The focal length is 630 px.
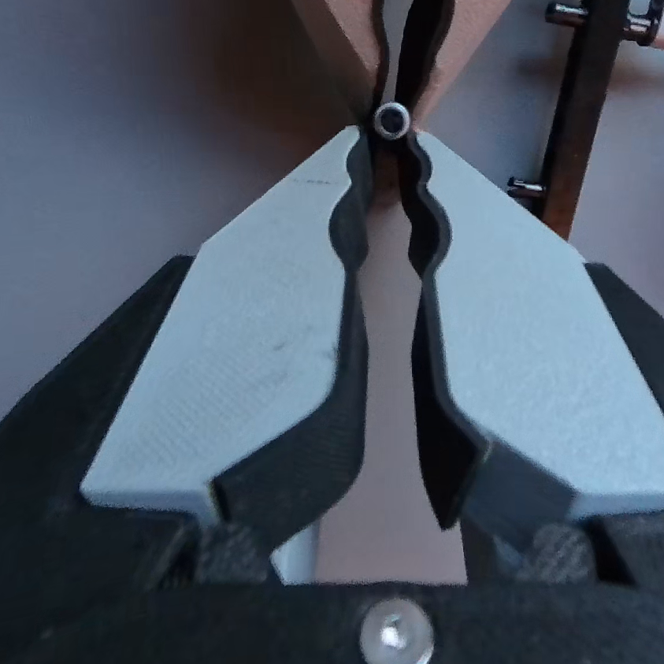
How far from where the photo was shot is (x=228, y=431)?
0.248 feet

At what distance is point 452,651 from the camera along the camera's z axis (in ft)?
0.180

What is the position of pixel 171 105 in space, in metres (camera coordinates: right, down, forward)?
(-0.039, -0.057, 0.153)

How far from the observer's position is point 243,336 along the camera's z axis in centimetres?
8.5

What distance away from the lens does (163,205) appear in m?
0.161

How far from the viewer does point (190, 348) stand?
8.5 centimetres

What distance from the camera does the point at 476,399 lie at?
7.6 centimetres

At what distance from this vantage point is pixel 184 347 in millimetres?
85

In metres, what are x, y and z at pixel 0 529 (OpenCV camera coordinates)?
(-0.031, 0.017, 0.069)

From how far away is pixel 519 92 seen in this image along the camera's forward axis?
14.4 cm

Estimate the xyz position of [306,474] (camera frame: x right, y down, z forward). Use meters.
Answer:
(-0.002, 0.014, 0.074)

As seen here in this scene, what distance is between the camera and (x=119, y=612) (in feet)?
0.193
